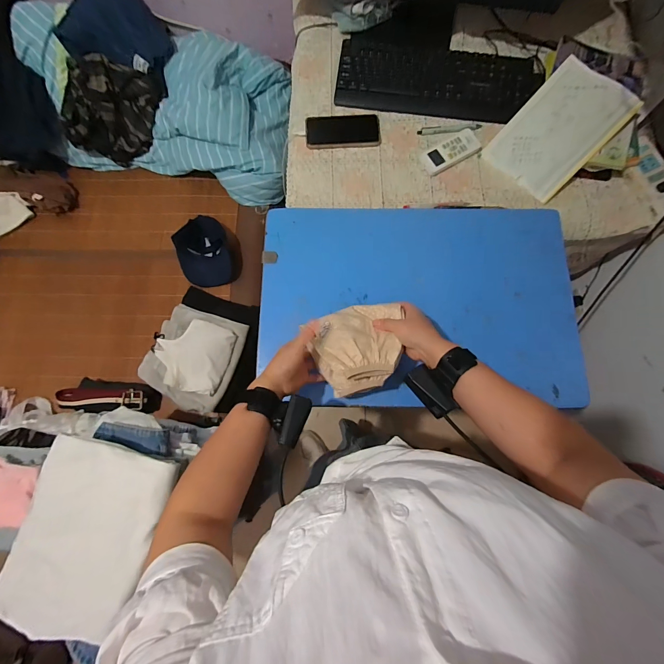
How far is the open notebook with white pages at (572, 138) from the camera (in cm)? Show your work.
Edges: (610, 78), (515, 182)
Real span parallel to the image plane ≈ 29.7 cm
Apparent span = √((610 − 515)² + (182 − 78)²) = 141 px
Focal length ≈ 320 px
Depth = focal length × real span ÷ apparent span = 320 × 29.7 ÷ 141 = 67.4 cm
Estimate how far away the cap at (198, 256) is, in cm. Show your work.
Edges: (193, 217), (216, 287)
Real span parallel to the image plane ≈ 22.8 cm
Apparent span = √((216 − 193)² + (287 − 217)²) = 74 px
Depth = focal length × real span ÷ apparent span = 320 × 22.8 ÷ 74 = 98.6 cm
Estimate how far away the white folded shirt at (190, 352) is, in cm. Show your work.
Edges: (155, 344), (229, 366)
Real span parallel to the image plane ≈ 20.8 cm
Apparent span = √((229 − 155)² + (366 − 344)²) = 77 px
Depth = focal length × real span ÷ apparent span = 320 × 20.8 ÷ 77 = 86.4 cm
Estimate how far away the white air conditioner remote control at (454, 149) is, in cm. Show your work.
Edges: (424, 166), (477, 138)
Real span parallel to the image plane ≈ 13.1 cm
Apparent span = √((477 − 424)² + (166 − 138)²) = 60 px
Depth = focal length × real span ÷ apparent span = 320 × 13.1 ÷ 60 = 69.9 cm
